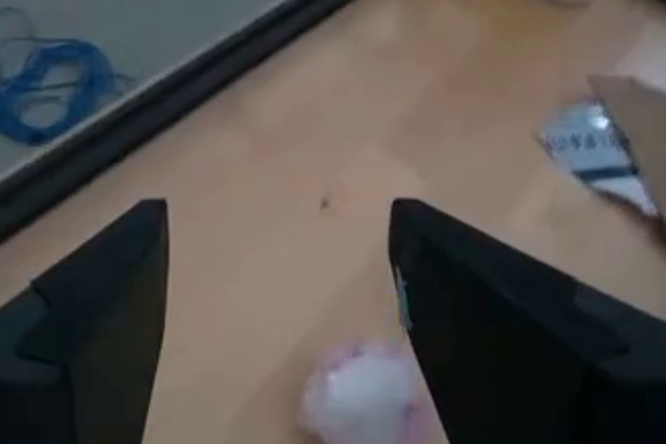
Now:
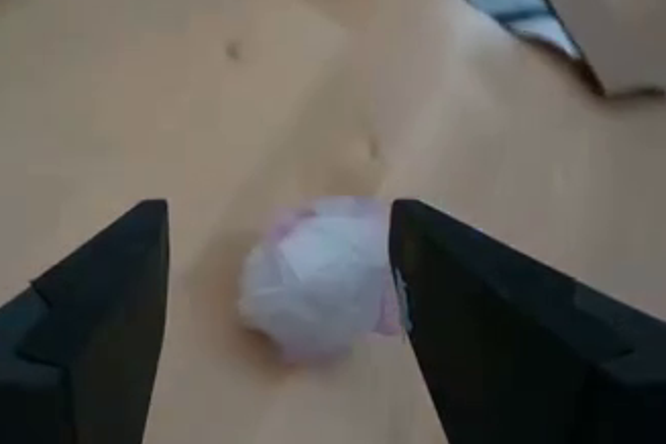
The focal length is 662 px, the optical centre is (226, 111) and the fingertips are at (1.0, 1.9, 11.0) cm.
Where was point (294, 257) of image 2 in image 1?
[335, 388]
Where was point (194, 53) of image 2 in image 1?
[289, 207]
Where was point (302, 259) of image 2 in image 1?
[341, 390]
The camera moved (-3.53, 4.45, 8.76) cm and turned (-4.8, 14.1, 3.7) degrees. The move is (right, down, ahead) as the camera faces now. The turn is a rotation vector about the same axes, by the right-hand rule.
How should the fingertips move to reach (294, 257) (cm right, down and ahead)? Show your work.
Match in image 1: (335, 388)
Lens distortion: small
With the camera's turn undone = (335, 388) rotated by (4.8, -14.1, -3.7) degrees = (185, 320)
Disparity in x = 185 - 294 = -109 px
Pixels from centre = 185 - 226 = -41 px
Depth = (focal length · move right - pixels from centre · move ahead) / disparity = (662 · (-3.53) - (-41) · 8.76) / (-109) = (-2336.86 - (-359.16)) / (-109) = -1977.7 / (-109) = 18.1 cm
Right of the camera = (x - centre x) · depth / focal length = (294 - 226) · 18.1 / 662 = 1.9 cm
Down from the camera = (y - centre y) · depth / focal length = (257 - 111) · 18.1 / 662 = 4.0 cm
Offset = (right, down, depth) - fingertips = (1.9, 4.0, 18.1) - (1.0, 1.9, 11.0) = (0.9, 2.1, 7.1) cm
Between the fingers? no
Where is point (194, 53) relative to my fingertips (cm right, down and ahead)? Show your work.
Match in image 1: (289, 207)
Lens distortion: small
With the camera's turn undone = (289, 207) rotated by (4.8, -14.1, -3.7) degrees = (130, 152)
Disparity in y = 152 - 53 = 99 px
Pixels from centre = 152 - 111 = 41 px
Depth = (focal length · move down - pixels from centre · move ahead) / disparity = (662 · 4.45 - 41 · 8.76) / 99 = (2945.9 - 359.16) / 99 = 2586.74 / 99 = 26.1 cm
Right of the camera = (x - centre x) · depth / focal length = (194 - 226) · 26.1 / 662 = -1.3 cm
Down from the camera = (y - centre y) · depth / focal length = (53 - 111) · 26.1 / 662 = -2.3 cm
Offset = (right, down, depth) - fingertips = (-1.3, -2.3, 26.1) - (1.0, 1.9, 11.0) = (-2.3, -4.2, 15.1) cm
Between the fingers? no
